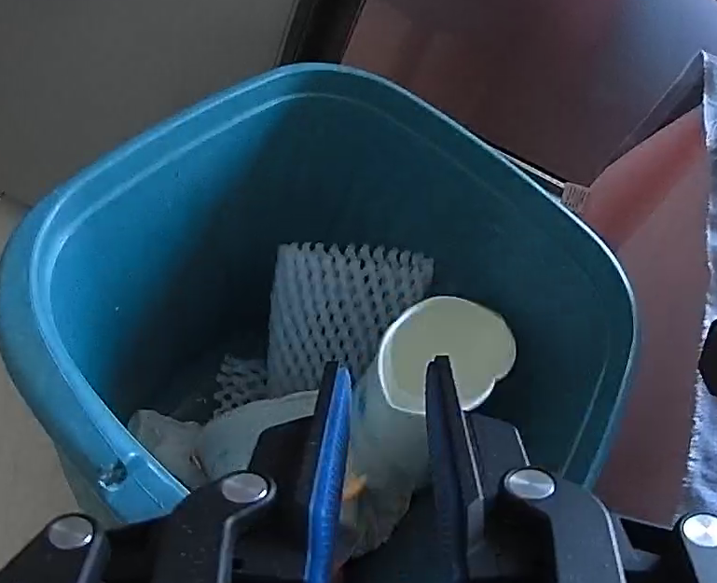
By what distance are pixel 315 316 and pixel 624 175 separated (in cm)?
28.4

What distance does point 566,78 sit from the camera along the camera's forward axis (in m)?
0.541

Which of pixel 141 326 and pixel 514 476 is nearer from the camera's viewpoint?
pixel 514 476

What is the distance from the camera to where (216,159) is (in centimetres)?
21.9

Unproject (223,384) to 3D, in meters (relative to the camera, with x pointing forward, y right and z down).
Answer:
(0.313, -0.075, 0.053)

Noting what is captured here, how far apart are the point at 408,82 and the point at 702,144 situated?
0.374 metres

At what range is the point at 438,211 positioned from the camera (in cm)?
25.6

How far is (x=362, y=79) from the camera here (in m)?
0.234

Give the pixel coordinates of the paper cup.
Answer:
[445,356]

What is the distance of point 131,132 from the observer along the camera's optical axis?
2.077 ft

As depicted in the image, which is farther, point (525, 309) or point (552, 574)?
point (525, 309)

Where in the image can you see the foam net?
(344, 297)

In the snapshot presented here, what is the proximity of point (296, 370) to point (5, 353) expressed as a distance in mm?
178

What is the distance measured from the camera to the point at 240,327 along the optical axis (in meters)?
0.311

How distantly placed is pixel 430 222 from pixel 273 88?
0.093 meters

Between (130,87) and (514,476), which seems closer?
(514,476)

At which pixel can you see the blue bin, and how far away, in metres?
(74, 273), 0.174 metres

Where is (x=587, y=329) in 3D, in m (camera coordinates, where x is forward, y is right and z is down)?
(0.229, 0.096, 0.018)

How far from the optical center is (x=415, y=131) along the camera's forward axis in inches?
9.51

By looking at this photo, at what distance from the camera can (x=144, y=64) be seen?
0.550 metres
